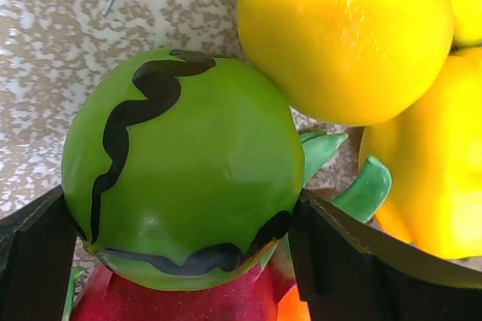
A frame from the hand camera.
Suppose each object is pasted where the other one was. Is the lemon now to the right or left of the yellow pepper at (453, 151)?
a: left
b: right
b
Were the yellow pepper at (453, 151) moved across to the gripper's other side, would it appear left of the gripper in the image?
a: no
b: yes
b
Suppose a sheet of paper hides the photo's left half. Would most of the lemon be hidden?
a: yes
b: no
b
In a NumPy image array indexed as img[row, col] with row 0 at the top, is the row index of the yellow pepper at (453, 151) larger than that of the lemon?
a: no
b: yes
b
